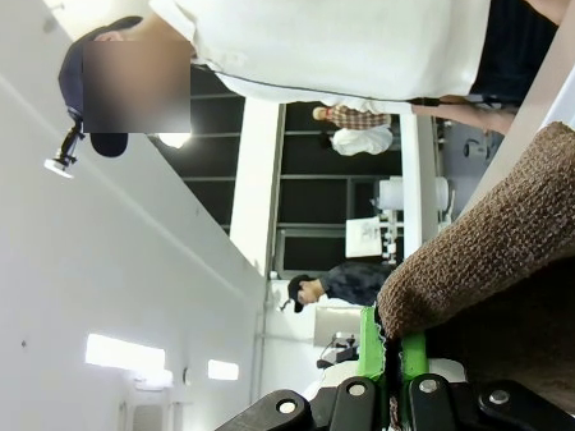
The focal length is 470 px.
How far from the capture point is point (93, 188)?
2643 mm

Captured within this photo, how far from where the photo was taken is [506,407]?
87 millimetres

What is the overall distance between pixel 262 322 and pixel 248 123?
2.845m

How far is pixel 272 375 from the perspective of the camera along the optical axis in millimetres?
5890

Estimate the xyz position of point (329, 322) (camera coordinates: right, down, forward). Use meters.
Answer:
(0.549, 1.435, 6.108)

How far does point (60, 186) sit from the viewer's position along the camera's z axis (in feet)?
7.666

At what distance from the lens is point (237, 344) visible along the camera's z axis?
5.098 m

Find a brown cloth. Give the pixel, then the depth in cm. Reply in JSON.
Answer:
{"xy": [562, 275], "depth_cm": 12.8}

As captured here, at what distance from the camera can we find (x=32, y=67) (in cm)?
207.4

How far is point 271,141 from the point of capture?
6.622 meters

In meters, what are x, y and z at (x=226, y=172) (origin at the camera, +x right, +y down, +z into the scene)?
(-0.861, -0.612, 6.550)

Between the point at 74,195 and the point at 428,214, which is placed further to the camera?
the point at 74,195

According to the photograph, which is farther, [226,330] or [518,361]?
[226,330]

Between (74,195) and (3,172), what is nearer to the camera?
(3,172)

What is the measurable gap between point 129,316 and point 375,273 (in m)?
1.623

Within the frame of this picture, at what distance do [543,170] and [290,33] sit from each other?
2.274 feet

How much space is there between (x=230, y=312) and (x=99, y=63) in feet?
14.506

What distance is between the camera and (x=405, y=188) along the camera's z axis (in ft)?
7.538
